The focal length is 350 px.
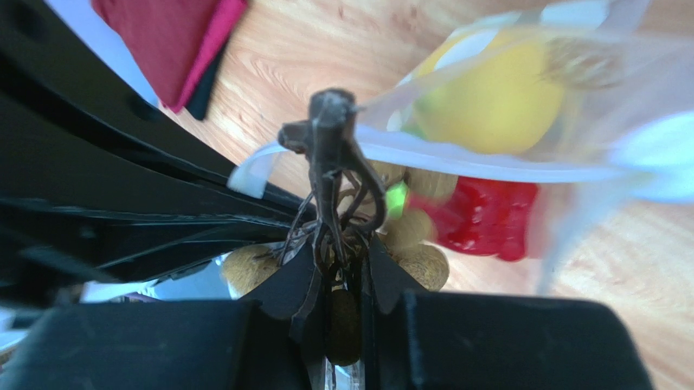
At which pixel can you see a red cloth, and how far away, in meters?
[163, 32], 0.461 meters

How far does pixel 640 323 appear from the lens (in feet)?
0.84

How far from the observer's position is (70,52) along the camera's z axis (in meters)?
0.09

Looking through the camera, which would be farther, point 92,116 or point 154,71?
point 154,71

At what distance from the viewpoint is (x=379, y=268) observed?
96 mm

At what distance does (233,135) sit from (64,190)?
435mm

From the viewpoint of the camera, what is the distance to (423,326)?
0.03m

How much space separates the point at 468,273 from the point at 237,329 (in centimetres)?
33.0

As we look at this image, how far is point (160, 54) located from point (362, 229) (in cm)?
49.0

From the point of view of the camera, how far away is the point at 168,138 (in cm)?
11.1

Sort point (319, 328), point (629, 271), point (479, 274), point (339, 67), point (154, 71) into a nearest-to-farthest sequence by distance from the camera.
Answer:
point (319, 328), point (629, 271), point (479, 274), point (339, 67), point (154, 71)

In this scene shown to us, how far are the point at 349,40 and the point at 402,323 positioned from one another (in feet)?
1.12

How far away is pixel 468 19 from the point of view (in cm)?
27.0

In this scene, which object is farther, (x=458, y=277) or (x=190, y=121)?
(x=190, y=121)

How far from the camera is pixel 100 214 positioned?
0.09m

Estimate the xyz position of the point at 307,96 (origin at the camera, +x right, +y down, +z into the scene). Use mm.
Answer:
(-40, -110, 394)

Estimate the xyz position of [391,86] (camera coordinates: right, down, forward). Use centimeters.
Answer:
(4.6, -10.1, 32.7)

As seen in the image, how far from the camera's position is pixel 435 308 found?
0.109ft
